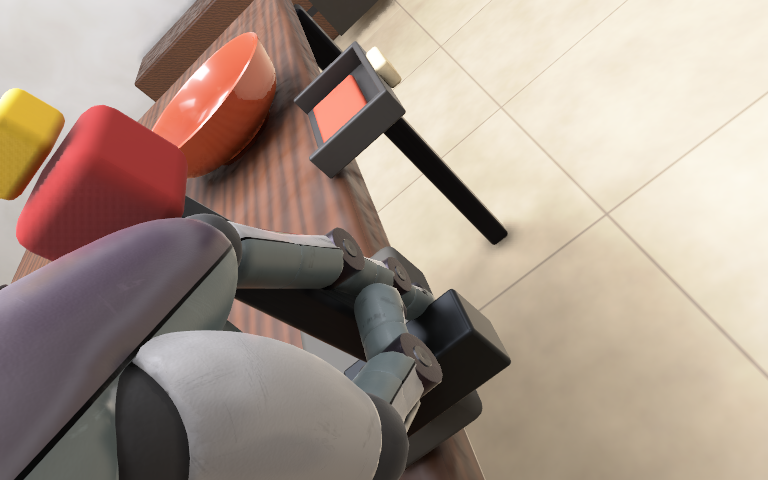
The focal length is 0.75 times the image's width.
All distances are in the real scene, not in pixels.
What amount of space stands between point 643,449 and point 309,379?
1013mm

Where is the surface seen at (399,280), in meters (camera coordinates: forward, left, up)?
(0.202, -0.005, -0.014)

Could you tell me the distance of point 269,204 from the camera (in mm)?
511

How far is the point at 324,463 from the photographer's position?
9.7cm

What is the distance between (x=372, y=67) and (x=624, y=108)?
1.125m

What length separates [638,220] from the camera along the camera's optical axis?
120.3cm

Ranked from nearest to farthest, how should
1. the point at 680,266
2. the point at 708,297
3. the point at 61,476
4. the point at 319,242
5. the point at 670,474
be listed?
the point at 61,476 → the point at 319,242 → the point at 670,474 → the point at 708,297 → the point at 680,266

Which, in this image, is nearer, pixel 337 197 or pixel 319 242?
pixel 319 242

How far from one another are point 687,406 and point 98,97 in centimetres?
335.5

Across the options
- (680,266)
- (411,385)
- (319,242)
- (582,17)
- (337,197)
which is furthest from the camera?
(582,17)

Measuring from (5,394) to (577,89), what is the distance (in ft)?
5.421

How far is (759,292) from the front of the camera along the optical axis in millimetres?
970

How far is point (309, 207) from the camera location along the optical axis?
459 mm

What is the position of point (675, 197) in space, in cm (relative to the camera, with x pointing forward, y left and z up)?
(117.7, -59.2, 8.6)

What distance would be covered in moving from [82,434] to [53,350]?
0.011 meters

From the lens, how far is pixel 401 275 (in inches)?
8.06

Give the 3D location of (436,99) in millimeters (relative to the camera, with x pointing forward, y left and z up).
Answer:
(2013, -182, 488)

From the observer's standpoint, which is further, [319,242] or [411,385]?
[319,242]

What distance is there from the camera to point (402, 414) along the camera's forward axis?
0.443ft

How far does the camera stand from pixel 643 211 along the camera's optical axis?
3.962 ft

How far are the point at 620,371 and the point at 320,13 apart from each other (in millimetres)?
2453

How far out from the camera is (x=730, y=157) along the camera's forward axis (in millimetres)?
1146
